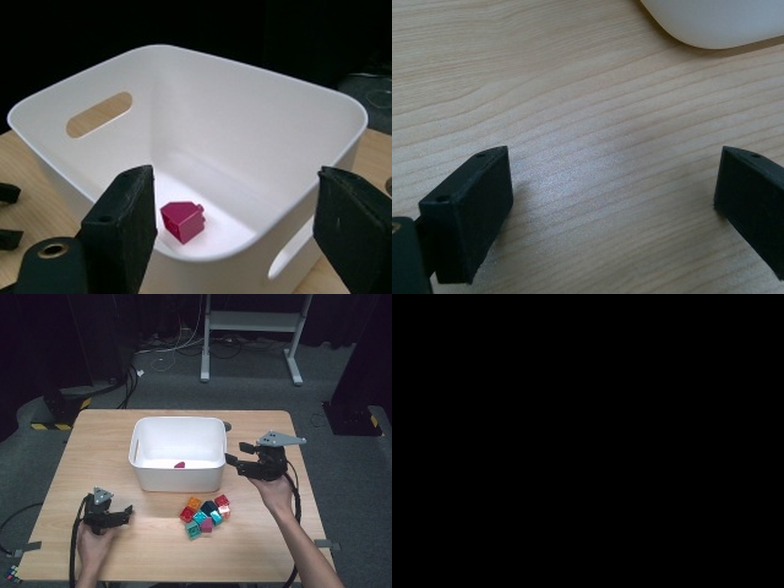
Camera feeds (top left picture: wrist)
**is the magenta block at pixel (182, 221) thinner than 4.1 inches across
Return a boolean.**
true

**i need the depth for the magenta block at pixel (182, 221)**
about 12.4 inches

